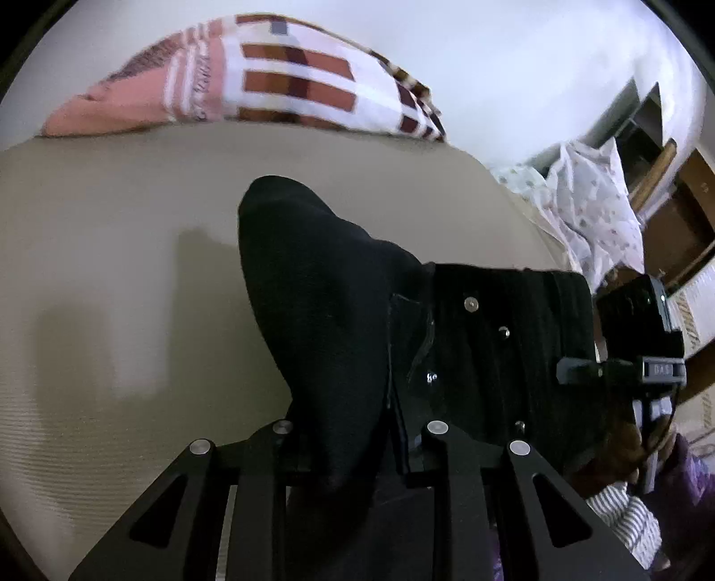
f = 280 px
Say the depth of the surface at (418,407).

roughly 3.6 in

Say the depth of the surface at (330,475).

roughly 2.8 in

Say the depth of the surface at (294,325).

roughly 3.7 in

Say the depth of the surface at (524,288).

roughly 6.8 in

